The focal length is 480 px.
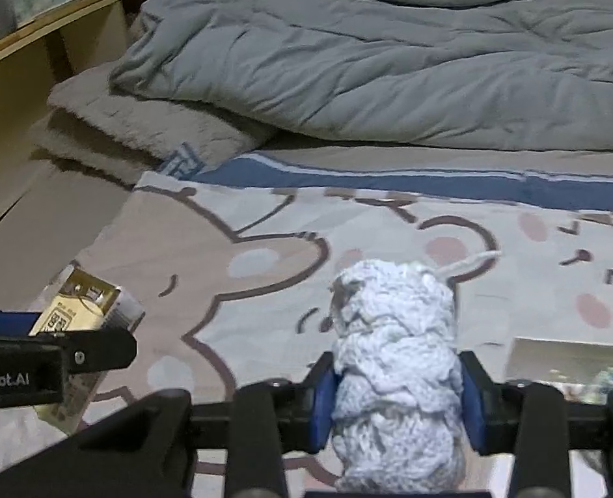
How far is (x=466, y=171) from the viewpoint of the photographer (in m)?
0.63

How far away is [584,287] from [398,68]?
47.1cm

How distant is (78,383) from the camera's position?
0.17 metres

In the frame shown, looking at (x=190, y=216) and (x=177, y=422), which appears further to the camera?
(x=190, y=216)

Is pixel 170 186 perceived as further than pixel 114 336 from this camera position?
Yes

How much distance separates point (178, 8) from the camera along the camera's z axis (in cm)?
77.3

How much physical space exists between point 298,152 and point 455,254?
1.244 ft

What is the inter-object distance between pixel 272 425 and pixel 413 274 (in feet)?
0.22

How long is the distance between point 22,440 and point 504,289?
1.708 ft

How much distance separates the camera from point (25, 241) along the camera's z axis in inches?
29.31

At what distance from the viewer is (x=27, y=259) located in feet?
2.31

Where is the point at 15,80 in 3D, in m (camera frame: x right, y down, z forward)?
(-0.758, -0.407, 1.012)

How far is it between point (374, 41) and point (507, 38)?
0.774 feet

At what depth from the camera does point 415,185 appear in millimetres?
598

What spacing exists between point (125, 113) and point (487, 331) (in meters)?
0.68

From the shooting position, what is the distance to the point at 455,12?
82.5 cm

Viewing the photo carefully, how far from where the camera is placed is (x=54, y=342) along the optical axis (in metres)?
0.15

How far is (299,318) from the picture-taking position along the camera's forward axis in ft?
1.56

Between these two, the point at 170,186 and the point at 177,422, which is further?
the point at 170,186

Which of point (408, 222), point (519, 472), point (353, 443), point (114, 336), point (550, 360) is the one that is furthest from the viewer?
point (408, 222)

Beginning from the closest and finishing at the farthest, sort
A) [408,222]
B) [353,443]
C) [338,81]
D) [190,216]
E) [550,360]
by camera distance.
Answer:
1. [353,443]
2. [550,360]
3. [408,222]
4. [190,216]
5. [338,81]

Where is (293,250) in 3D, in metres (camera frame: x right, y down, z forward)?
(-0.016, 0.002, 0.559)

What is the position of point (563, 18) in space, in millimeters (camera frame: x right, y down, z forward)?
(457, -434, 732)
